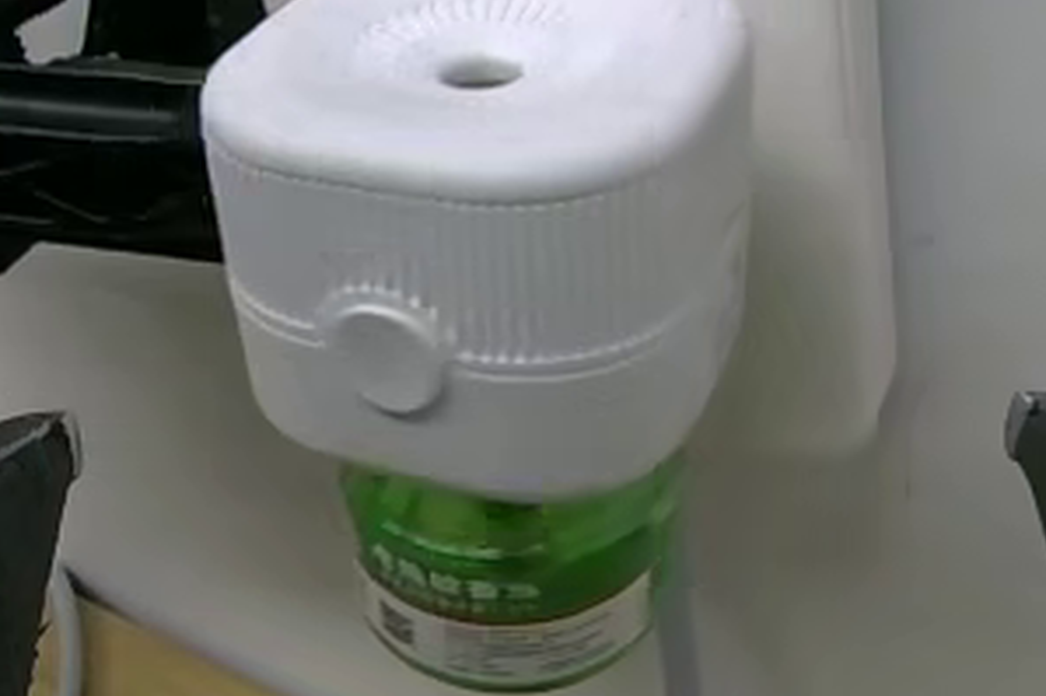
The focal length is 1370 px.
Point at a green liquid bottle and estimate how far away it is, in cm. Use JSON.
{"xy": [505, 596], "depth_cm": 16.7}
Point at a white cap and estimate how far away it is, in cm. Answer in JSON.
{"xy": [481, 152], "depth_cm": 13.1}
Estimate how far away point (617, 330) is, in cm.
13.8
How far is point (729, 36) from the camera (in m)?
0.153
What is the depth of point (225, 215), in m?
0.147
